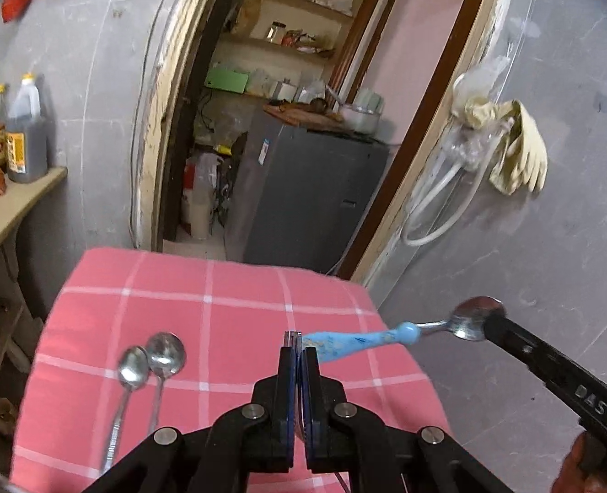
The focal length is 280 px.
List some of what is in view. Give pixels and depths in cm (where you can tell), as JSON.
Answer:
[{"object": "fork", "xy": [293, 337], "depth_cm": 12.6}, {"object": "blue-handled spoon", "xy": [360, 339]}, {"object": "pink checked cloth", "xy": [233, 321], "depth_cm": 30.7}]

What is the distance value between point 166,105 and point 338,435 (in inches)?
25.92

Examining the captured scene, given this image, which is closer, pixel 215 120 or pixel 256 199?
pixel 256 199

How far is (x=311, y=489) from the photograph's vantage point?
0.184 metres

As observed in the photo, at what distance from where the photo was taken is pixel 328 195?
1157 mm

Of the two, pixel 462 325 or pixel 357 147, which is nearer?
pixel 462 325

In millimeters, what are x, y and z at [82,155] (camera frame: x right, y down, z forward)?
(-511, -237, 485)

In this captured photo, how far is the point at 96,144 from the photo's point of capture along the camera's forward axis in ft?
1.598

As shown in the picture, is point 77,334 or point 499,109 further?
point 499,109

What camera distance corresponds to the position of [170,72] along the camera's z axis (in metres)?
0.470

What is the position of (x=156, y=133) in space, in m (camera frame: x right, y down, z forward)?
(-0.325, -0.266, 0.539)

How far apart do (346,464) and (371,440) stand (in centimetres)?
1.1

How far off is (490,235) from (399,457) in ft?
2.457

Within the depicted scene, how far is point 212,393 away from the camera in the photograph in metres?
0.240

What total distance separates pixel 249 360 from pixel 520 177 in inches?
26.27

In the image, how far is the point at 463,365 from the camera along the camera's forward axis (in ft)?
2.059

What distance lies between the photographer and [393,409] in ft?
0.908

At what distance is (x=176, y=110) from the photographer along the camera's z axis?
58.8 centimetres
